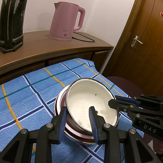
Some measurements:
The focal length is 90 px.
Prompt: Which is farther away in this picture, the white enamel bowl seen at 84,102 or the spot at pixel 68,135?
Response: The white enamel bowl seen at 84,102.

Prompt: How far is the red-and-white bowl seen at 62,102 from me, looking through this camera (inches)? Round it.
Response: About 5 in.

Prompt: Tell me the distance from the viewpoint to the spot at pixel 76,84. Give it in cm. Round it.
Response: About 16 cm.

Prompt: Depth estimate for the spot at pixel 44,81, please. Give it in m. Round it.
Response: About 0.24 m.

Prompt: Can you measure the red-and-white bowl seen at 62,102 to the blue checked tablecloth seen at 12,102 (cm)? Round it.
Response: About 14 cm.

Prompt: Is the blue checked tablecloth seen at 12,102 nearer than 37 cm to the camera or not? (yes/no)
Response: Yes.

